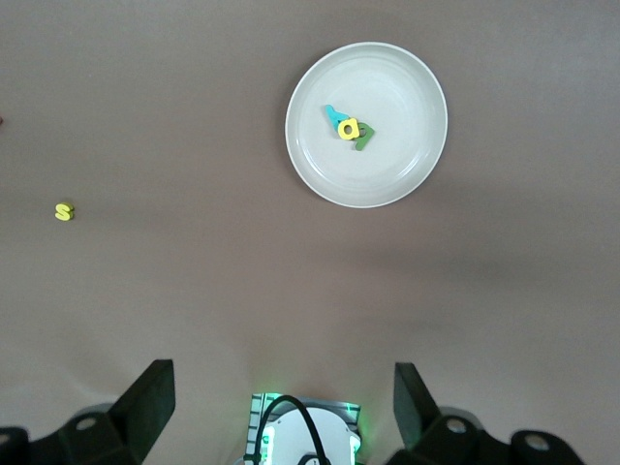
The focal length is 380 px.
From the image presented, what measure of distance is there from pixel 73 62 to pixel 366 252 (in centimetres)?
45.0

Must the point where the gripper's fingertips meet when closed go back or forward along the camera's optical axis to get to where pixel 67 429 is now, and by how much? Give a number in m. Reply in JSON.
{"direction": "back", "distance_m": 0.062}

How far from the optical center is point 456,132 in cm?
48.0

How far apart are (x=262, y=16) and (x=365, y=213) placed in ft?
0.905

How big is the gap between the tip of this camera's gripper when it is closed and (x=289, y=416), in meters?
0.564

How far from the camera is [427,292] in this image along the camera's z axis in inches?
22.62

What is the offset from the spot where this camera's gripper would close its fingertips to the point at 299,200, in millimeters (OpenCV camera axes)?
(-7, -107, 355)

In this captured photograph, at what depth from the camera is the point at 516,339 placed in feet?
1.993

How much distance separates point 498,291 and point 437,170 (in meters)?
0.221

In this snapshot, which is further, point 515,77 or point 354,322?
point 354,322

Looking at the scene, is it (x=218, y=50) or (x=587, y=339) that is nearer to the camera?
(x=218, y=50)

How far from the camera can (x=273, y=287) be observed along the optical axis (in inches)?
22.71

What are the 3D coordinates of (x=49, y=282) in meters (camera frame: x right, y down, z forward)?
(-0.410, 0.075, 0.579)

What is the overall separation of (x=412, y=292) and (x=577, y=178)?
27.3 cm

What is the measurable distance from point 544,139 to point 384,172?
210mm

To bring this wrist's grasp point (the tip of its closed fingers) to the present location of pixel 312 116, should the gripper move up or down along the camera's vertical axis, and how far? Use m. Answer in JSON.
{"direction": "up", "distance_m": 0.207}

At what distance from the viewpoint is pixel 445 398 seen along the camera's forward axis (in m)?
0.663

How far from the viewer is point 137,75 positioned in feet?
1.499

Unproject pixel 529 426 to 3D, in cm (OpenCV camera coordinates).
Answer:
(40.1, 35.7, 68.7)

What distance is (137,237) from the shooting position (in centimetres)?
54.7

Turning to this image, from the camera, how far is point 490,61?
44.6 cm

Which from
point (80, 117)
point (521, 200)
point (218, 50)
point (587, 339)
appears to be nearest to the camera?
point (218, 50)

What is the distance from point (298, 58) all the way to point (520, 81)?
272 mm

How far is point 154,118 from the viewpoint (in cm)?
47.7

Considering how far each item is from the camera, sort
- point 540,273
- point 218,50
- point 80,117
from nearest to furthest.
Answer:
1. point 218,50
2. point 80,117
3. point 540,273

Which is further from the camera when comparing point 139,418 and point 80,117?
point 80,117

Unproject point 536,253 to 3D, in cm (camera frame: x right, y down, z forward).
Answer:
(32.8, 2.8, 54.5)
